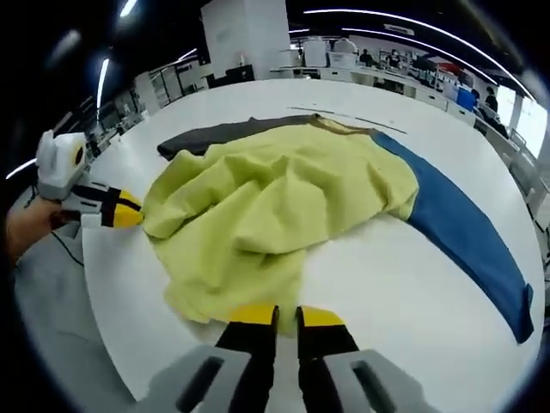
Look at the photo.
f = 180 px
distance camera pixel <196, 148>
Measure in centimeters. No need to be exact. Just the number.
28
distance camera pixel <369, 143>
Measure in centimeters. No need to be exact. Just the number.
24
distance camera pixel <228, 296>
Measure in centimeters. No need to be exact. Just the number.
12
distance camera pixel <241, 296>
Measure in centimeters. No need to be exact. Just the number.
12
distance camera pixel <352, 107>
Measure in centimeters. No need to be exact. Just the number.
37
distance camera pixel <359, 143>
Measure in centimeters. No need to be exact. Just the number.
24
